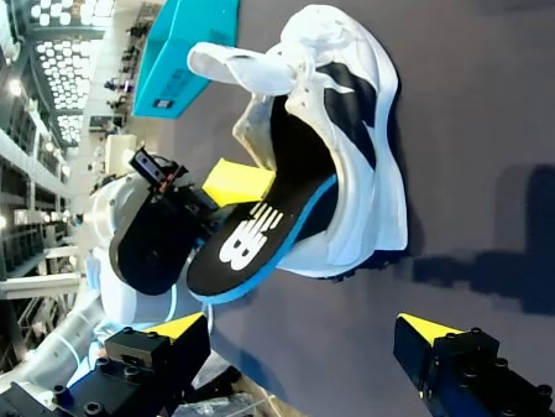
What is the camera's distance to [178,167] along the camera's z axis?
0.670ft

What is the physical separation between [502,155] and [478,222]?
5.8cm

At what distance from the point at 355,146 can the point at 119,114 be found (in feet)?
28.75

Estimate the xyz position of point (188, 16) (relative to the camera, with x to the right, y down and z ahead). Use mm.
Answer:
(-181, -369, 380)

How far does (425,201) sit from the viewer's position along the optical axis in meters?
0.20

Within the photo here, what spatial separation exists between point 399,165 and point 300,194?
4.76 inches

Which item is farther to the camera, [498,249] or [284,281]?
[284,281]

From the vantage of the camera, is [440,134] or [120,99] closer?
[440,134]

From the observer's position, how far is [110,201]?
0.25 metres

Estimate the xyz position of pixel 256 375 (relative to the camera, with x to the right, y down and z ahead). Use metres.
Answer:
(-0.048, 0.319, 0.426)

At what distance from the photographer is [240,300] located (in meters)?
0.45

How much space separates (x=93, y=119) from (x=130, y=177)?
851.0 centimetres

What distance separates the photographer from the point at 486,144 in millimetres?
153

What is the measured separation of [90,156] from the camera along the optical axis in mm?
6276

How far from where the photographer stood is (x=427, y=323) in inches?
3.37

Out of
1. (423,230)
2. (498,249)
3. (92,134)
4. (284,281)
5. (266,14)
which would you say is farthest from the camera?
(92,134)

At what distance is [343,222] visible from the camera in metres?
0.17

